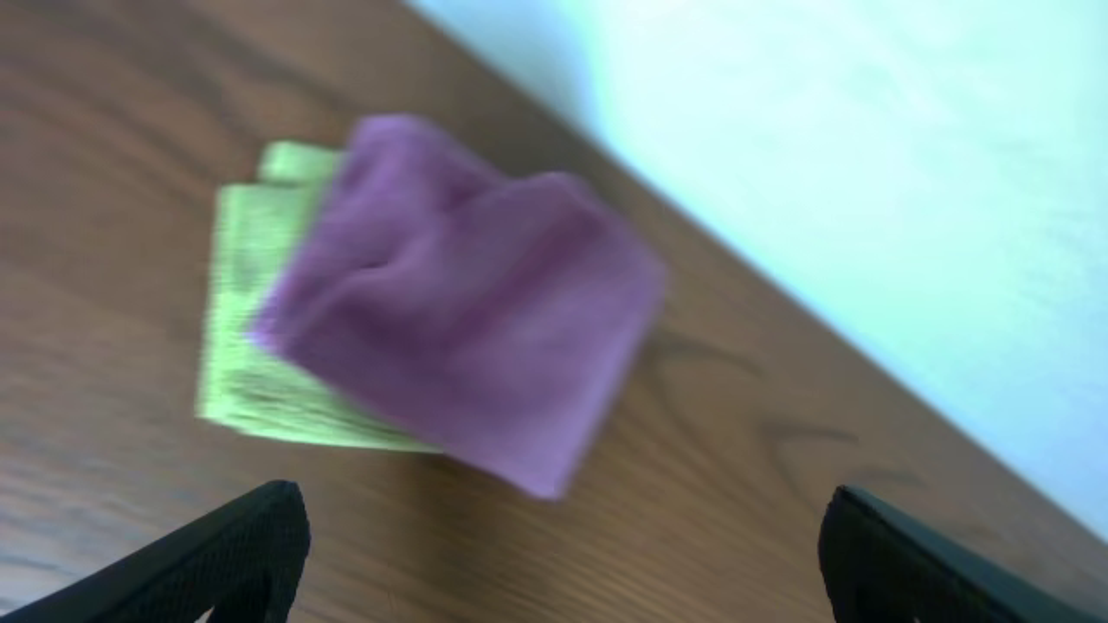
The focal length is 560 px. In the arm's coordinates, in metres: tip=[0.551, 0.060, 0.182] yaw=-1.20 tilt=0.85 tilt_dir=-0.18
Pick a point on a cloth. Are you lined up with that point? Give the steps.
Cloth: at (463, 301)
Spot straight below the gripper: (344, 470)
Gap right in the picture: about 0.023 m
Gap up in the picture: about 0.064 m
Picture right, in the arm's axes = (cos(yaw), sin(yaw)) = (cos(-1.20), sin(-1.20)) = (0.362, -0.932)
Picture up, in the arm's axes = (-sin(yaw), cos(yaw)) = (0.932, 0.362)
Move = gap right * picture right + gap up * picture up = 0.023 * (0.362, -0.932) + 0.064 * (0.932, 0.362) = (0.068, 0.002) m
Target = tip + move = (0.551, 0.060) + (0.068, 0.002) = (0.619, 0.062) m
Length of the move = sqrt(0.068^2 + 0.002^2) = 0.068 m
Lined up (within 0.02 m)? 0.068 >= 0.02, so no
